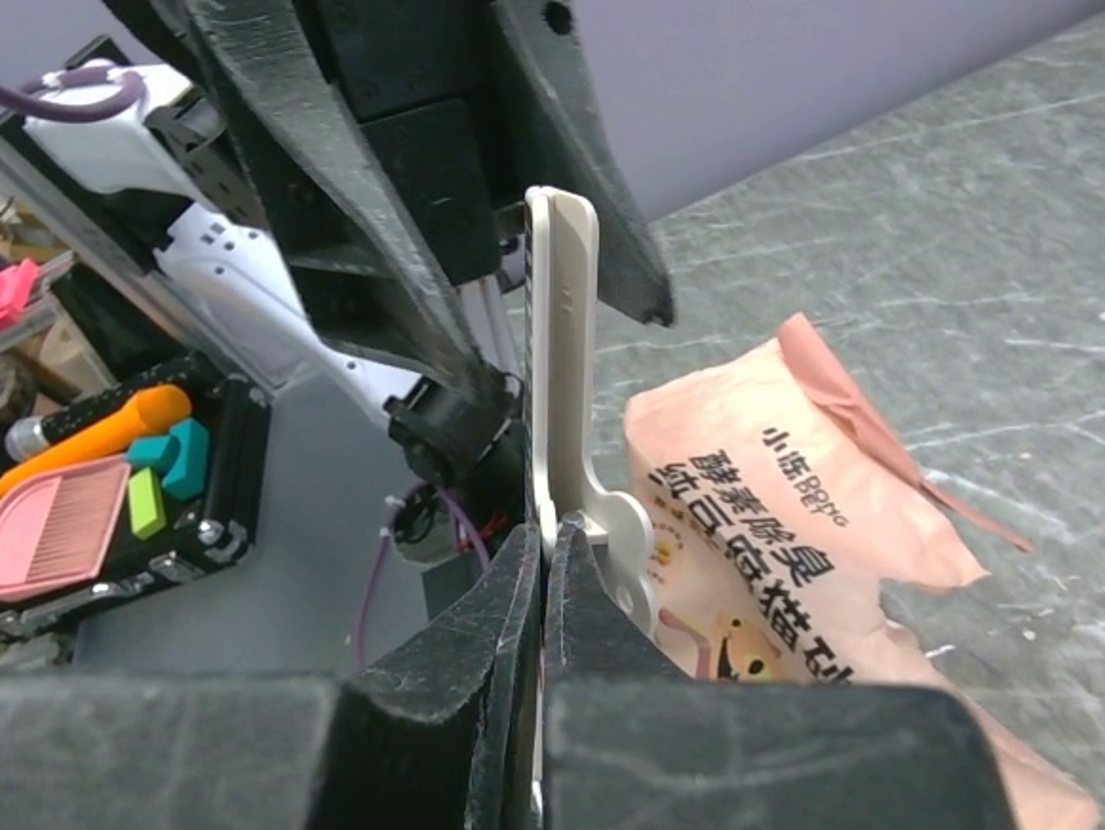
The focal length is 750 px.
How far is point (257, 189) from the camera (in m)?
0.181
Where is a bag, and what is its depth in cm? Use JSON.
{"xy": [780, 490], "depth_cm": 37.3}
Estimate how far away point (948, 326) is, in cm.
58.4
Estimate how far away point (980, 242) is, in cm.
61.9
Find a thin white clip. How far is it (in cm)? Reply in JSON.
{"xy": [560, 271], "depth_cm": 13.9}
